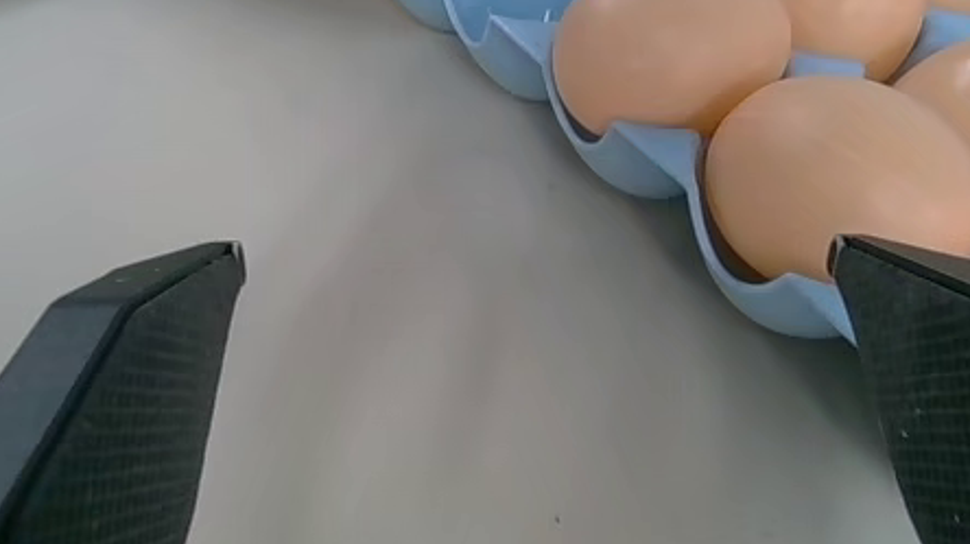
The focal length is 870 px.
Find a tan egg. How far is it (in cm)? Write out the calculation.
Location: (824, 156)
Endpoints: (706, 196), (969, 152)
Apparent size = sqrt((969 - 706)^2 + (196 - 152)^2) = 267 px
Physical size: about 4.6 cm
Distance = focal length * physical size / apparent size = 870 * 4.6 / 267 = 15.0 cm
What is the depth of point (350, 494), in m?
0.142
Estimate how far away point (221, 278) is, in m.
0.097
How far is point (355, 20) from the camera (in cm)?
26.4
